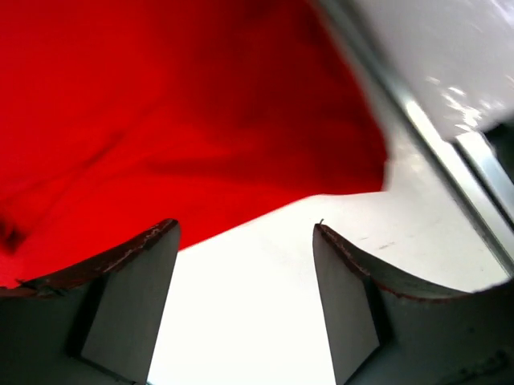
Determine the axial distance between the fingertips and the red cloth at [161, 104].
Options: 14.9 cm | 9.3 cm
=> 9.3 cm
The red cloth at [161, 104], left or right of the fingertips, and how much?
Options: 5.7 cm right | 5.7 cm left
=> 5.7 cm left
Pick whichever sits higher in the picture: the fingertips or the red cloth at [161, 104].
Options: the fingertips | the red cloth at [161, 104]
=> the red cloth at [161, 104]
